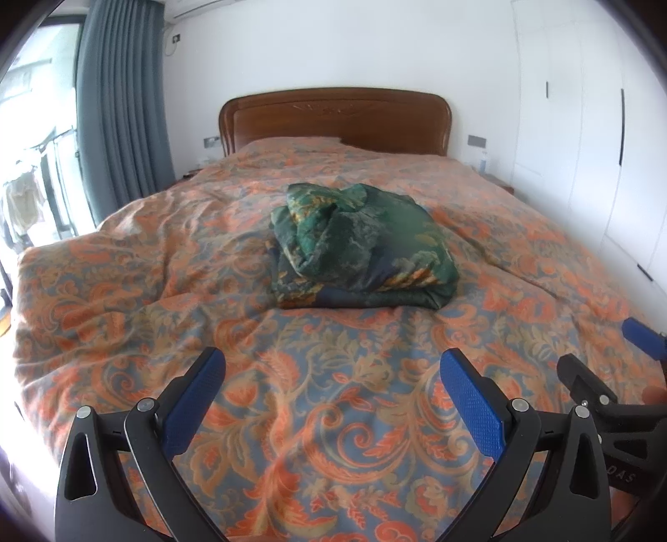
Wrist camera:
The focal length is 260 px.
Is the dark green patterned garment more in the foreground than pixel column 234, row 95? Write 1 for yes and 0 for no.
1
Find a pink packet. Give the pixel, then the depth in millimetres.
not in this picture
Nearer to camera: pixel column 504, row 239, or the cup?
cup not found
